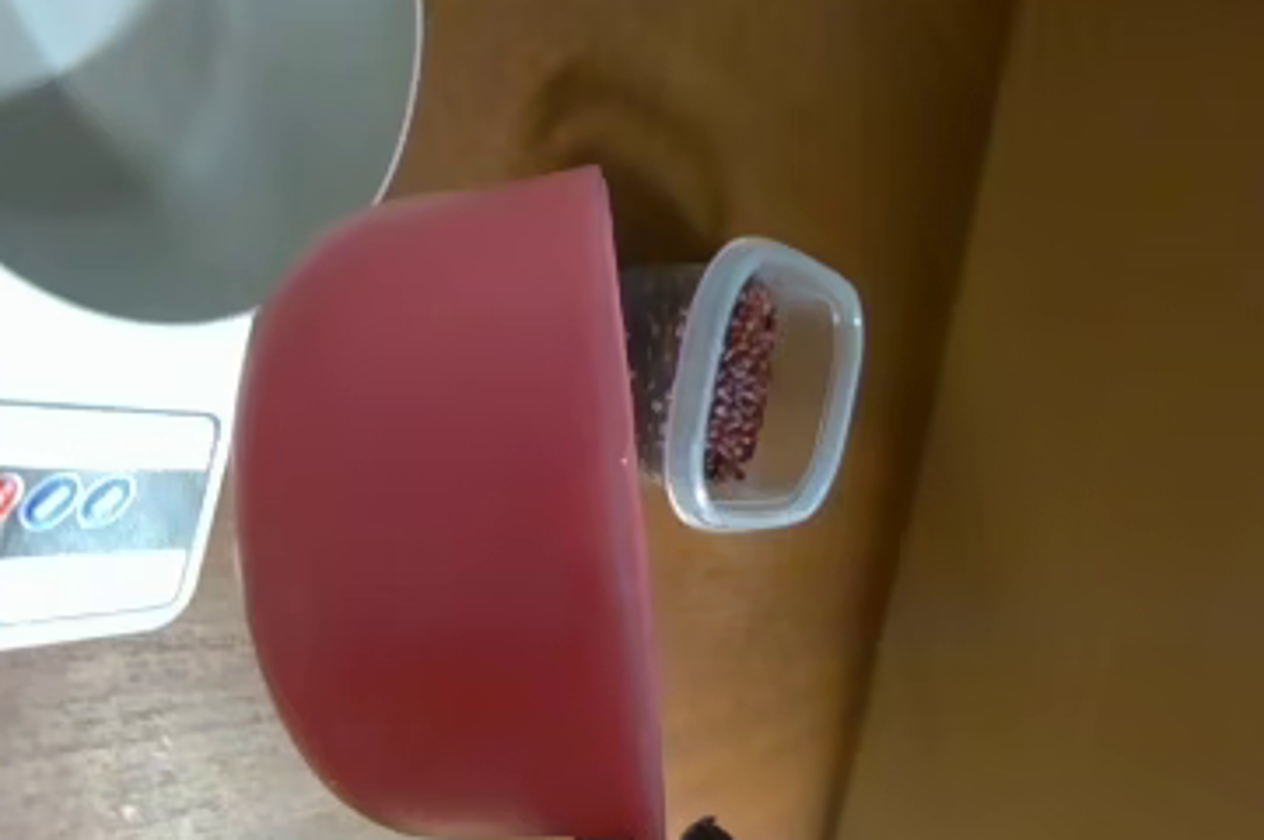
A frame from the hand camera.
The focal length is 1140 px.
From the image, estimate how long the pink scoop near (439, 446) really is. 5.0 cm
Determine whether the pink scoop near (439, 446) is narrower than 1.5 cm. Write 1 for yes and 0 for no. 0
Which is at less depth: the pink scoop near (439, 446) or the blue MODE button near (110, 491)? The pink scoop
